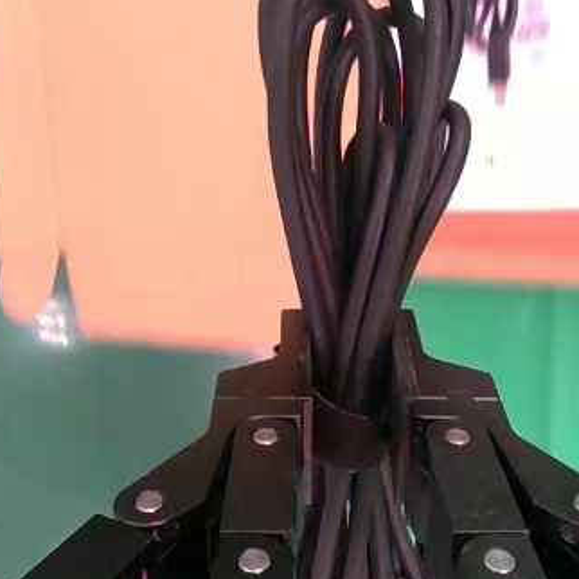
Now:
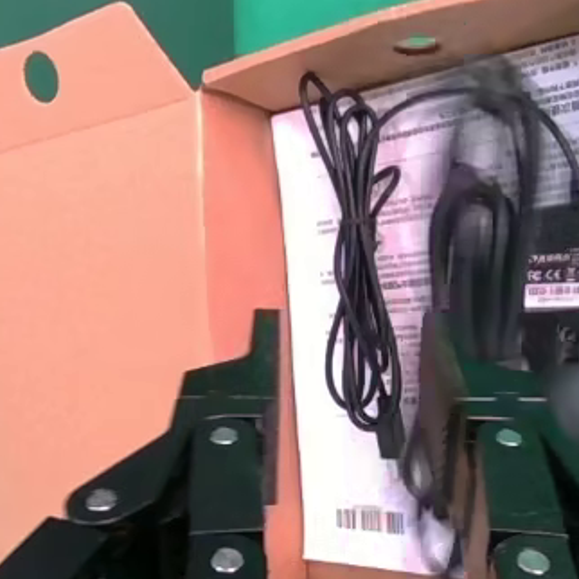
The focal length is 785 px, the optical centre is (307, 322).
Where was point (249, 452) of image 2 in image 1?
on the gripper
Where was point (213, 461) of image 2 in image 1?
on the gripper
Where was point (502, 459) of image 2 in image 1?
on the gripper
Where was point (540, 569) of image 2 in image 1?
on the gripper
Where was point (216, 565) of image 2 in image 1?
on the gripper
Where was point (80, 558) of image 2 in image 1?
on the gripper
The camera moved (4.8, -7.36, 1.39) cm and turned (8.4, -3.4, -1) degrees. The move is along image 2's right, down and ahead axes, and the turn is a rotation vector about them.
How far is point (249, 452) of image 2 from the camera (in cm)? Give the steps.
Match in image 1: it moves with the camera, so can't triangulate
Depth by eye ~ 11.7 cm
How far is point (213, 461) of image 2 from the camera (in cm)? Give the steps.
Match in image 1: it moves with the camera, so can't triangulate
Depth by eye ~ 11.5 cm
